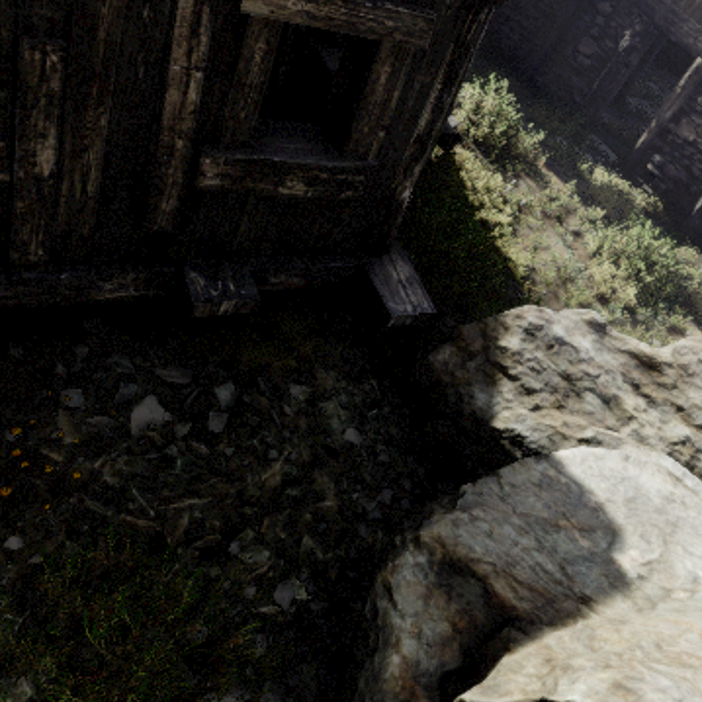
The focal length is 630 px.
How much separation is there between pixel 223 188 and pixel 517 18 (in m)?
11.5

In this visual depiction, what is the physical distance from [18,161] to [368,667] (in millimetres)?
3136

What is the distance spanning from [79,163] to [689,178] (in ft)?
32.0

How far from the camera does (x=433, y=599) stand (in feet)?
10.7

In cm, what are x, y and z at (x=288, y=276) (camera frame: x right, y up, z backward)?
(-49, 62, -502)

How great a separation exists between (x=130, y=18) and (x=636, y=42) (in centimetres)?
1035

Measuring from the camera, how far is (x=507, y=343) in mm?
4855

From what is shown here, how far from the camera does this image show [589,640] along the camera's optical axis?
9.41ft

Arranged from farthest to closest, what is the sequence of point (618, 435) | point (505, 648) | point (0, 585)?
point (618, 435), point (0, 585), point (505, 648)

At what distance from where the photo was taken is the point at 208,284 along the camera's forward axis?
4.46 metres

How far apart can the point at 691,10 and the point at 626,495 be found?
9542mm

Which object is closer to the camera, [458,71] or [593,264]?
[458,71]

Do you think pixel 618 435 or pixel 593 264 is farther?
pixel 593 264

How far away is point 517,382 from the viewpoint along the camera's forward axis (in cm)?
479

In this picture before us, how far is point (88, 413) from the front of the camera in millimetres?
4196

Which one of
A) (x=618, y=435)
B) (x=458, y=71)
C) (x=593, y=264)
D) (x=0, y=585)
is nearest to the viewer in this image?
(x=0, y=585)

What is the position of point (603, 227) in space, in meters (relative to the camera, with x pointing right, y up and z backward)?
(3.80, 1.87, -8.97)

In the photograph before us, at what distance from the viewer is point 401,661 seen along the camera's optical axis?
3028mm

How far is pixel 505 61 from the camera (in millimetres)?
12737

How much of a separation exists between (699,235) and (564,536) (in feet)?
26.9

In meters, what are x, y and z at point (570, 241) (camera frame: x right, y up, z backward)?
(3.02, 1.53, -8.27)

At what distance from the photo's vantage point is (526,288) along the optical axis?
23.2 ft

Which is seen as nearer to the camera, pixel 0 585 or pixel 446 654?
pixel 446 654
